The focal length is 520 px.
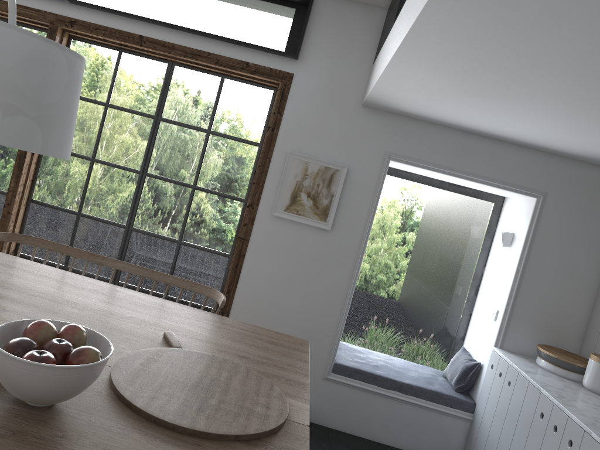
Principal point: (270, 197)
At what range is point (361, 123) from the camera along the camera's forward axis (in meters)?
3.68

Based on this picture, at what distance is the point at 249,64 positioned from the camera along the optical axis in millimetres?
3725

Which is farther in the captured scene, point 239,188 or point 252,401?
point 239,188

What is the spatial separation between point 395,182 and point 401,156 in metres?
0.63

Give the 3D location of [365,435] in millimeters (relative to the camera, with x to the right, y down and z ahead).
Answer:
(692, 1709, 3712)

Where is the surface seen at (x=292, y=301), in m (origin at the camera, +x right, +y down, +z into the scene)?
(0.16, 0.75, 3.73)

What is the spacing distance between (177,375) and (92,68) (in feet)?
9.62

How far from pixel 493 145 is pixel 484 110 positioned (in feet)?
2.80

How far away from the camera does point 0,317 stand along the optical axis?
1873mm

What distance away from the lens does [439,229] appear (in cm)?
423

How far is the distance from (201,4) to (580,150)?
278cm

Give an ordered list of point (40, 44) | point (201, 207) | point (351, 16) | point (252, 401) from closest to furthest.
point (40, 44) → point (252, 401) → point (351, 16) → point (201, 207)

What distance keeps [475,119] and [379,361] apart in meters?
1.97

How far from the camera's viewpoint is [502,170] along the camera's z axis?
361 cm

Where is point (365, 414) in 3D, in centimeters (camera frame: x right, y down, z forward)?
(69, 156, 371)

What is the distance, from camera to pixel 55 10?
3.83 meters

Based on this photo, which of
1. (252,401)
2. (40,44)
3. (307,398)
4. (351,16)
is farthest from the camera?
(351,16)

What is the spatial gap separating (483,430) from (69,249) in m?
2.90

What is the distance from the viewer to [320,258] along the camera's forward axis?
3.71 metres

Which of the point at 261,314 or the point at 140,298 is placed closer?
the point at 140,298

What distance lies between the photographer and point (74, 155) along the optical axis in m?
3.98

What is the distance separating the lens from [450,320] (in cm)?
424

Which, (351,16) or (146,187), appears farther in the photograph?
(146,187)
